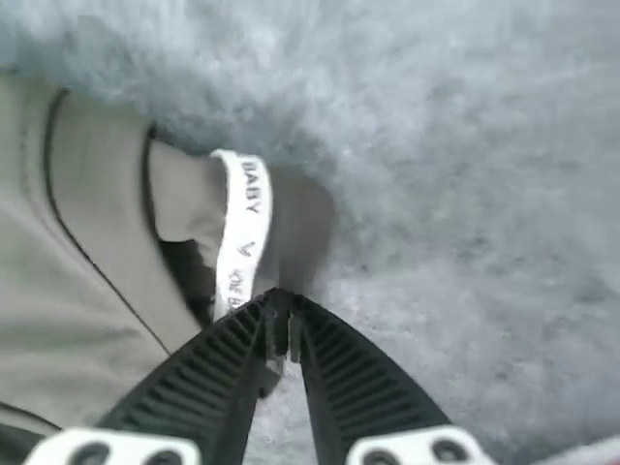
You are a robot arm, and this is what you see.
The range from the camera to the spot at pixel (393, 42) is 9.9 cm.
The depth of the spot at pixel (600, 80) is 10.1 cm.
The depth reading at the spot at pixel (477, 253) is 12.7 cm.
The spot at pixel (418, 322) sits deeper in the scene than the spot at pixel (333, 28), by 4.4 cm.
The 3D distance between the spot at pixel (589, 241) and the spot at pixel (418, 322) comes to 5.5 cm.
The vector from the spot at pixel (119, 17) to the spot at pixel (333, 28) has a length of 4.9 cm.
